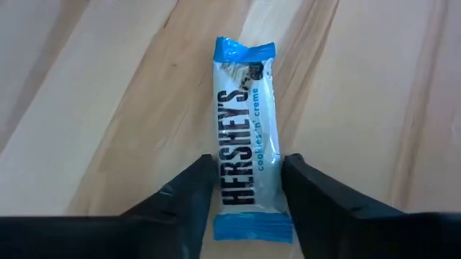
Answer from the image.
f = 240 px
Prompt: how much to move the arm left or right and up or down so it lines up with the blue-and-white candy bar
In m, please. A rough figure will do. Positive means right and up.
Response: (0.00, 0.02)

